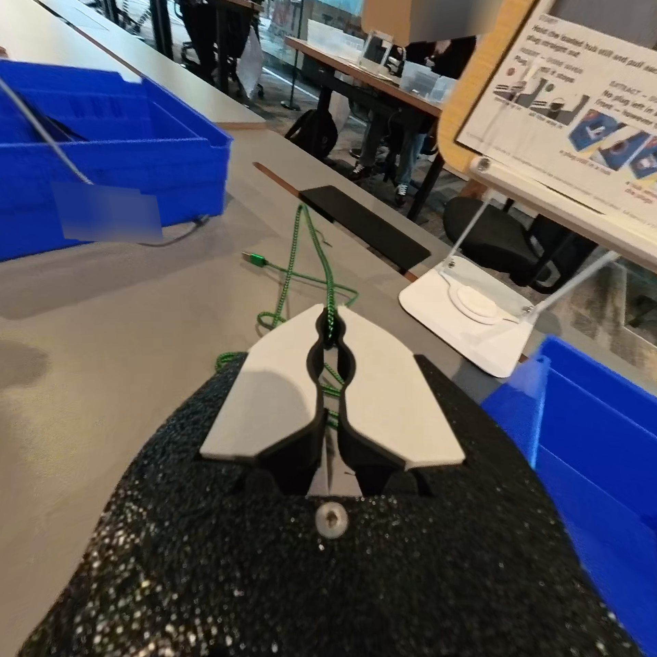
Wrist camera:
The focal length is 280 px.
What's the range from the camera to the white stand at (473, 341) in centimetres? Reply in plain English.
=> Estimated at 36.0 cm.
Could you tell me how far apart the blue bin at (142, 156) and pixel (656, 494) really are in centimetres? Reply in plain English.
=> About 57.4 cm, straight-line.
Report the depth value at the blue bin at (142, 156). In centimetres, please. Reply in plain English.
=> Roughly 27.7 cm from the viewpoint.
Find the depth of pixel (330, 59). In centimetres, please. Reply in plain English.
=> That's 152.4 cm.
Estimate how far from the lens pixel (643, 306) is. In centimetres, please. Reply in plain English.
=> Pixel (643, 306) sits about 226.4 cm away.
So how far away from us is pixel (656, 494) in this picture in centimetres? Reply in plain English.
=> It's about 24.2 cm away.
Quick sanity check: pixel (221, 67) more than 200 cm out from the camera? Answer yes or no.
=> yes
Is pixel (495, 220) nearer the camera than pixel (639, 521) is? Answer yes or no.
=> no
